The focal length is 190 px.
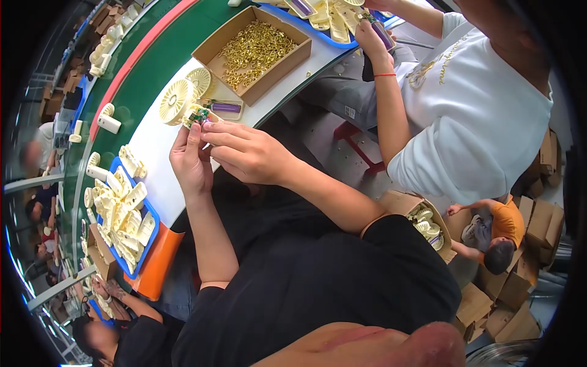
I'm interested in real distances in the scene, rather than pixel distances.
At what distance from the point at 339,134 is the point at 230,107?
2.667ft

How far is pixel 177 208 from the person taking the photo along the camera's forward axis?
0.435m

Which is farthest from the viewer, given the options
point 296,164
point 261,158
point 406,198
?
point 406,198

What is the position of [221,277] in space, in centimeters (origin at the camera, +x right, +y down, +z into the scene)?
(-16.0, 18.8, 37.0)

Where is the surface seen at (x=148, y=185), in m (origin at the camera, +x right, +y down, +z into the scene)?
(-0.416, -0.024, 0.424)

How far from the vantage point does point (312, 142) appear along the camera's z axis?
3.668ft

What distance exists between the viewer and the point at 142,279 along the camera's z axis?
1.564 feet

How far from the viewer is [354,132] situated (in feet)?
3.315

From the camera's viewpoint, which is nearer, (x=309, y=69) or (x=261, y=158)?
(x=261, y=158)

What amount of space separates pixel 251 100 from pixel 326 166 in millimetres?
812

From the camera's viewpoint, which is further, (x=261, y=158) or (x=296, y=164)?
(x=296, y=164)

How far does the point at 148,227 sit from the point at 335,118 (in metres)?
1.066

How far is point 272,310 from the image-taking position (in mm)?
221

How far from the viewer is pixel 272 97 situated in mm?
373

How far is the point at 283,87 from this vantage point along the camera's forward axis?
1.208 ft

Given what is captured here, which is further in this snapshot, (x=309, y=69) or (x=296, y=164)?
(x=309, y=69)

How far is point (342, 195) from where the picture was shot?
34.2 centimetres

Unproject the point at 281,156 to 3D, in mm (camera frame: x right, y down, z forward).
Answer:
(-18, -58, 295)

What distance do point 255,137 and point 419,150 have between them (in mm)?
260

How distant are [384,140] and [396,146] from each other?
0.027m

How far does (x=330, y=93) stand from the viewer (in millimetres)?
584

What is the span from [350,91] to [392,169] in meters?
0.352

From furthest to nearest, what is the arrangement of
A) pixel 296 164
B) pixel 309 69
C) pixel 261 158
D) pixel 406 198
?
pixel 406 198 > pixel 309 69 > pixel 296 164 > pixel 261 158
